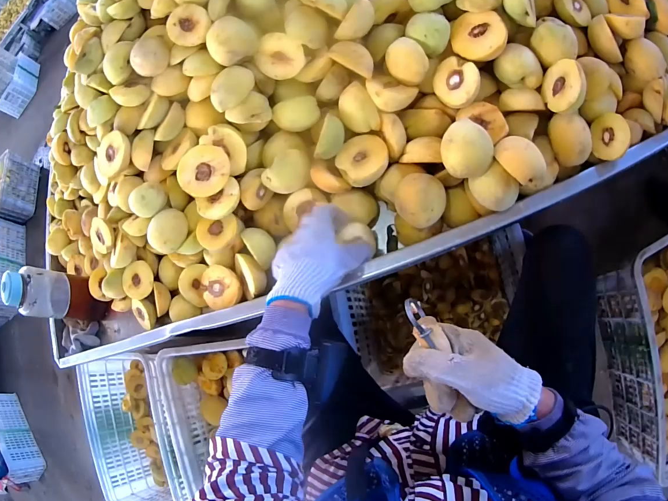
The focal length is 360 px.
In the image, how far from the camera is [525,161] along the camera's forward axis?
345mm

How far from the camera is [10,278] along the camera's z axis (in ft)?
1.450

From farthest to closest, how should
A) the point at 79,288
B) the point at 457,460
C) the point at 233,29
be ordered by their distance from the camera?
the point at 79,288 → the point at 233,29 → the point at 457,460

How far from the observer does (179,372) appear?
75.8 cm

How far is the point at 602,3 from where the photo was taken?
33.2 centimetres

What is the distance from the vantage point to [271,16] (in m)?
0.418

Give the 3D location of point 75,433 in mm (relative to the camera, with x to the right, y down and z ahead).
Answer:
(-1199, 915, 1191)

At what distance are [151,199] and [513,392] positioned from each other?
517 mm

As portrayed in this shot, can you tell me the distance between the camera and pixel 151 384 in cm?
73.2

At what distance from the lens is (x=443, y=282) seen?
79.7cm

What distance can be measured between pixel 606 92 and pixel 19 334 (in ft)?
8.136

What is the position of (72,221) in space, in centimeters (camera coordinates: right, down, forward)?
(-56.9, -4.8, 62.3)

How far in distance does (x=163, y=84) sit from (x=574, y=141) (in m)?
0.572

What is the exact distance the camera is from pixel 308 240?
404 millimetres

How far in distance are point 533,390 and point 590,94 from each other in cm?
36.1

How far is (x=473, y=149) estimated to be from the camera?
0.369 m

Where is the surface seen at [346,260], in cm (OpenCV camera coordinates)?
(1.5, 1.2, 41.3)

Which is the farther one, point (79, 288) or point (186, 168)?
point (79, 288)

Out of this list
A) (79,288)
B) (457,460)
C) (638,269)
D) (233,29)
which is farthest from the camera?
(79,288)

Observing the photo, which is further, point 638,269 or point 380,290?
point 380,290

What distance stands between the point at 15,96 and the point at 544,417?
3541 millimetres

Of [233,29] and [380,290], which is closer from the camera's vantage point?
[233,29]

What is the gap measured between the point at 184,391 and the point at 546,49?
95.9 cm
